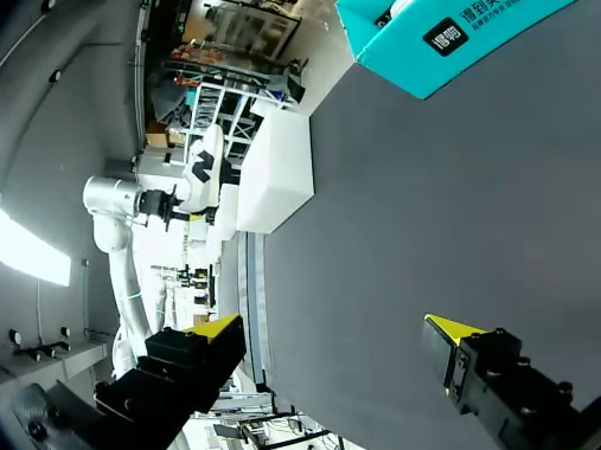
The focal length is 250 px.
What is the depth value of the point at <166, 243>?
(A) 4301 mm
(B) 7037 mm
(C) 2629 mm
A
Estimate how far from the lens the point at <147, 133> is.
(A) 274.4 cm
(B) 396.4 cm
B
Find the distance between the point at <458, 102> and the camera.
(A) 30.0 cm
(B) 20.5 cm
A
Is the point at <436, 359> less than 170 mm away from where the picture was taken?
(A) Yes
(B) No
A
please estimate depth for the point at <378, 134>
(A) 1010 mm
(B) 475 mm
B
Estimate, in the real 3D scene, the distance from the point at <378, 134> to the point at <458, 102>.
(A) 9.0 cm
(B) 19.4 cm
B
